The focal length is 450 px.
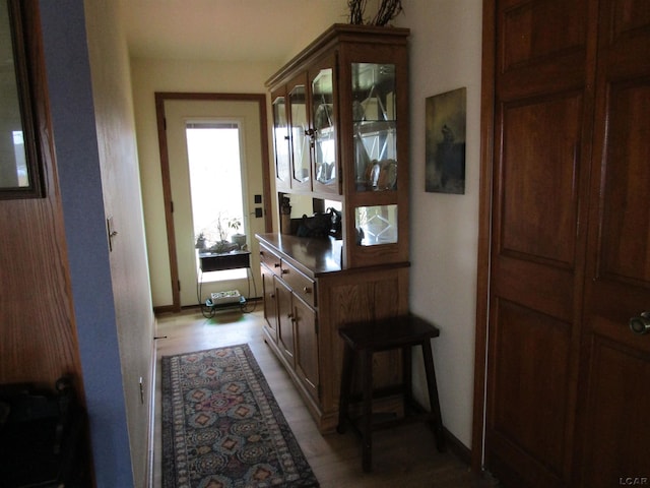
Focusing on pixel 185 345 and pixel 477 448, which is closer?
pixel 477 448

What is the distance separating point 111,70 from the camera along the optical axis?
84.0 inches

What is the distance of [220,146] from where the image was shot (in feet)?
15.2

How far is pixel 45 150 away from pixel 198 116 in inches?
131

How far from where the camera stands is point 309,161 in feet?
9.16

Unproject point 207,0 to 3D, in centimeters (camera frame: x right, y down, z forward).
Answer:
(-79, -164, 305)

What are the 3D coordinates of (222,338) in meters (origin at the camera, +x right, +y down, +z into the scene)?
(-0.88, 0.81, 3.90)

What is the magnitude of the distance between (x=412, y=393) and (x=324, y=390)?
1.72 feet

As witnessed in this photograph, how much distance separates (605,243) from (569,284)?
20 cm

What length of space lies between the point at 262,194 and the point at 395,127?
2707 mm

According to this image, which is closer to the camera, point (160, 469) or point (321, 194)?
point (160, 469)

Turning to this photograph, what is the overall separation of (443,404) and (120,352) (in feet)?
5.20

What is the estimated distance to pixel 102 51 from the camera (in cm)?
181

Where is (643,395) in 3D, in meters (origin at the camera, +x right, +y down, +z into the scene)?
(0.93, 0.44, 1.32)

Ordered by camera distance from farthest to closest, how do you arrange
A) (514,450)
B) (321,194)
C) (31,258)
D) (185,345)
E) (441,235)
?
(185,345) > (321,194) > (441,235) > (514,450) > (31,258)

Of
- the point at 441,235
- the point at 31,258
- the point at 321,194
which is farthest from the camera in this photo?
the point at 321,194

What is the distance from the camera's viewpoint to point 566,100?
149 cm

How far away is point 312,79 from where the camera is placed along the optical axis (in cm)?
257

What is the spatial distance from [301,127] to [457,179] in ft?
4.10

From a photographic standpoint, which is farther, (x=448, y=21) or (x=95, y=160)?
(x=448, y=21)

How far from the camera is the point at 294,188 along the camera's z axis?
10.4 ft

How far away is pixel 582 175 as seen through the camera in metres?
1.45

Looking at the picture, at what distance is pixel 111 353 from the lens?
147cm
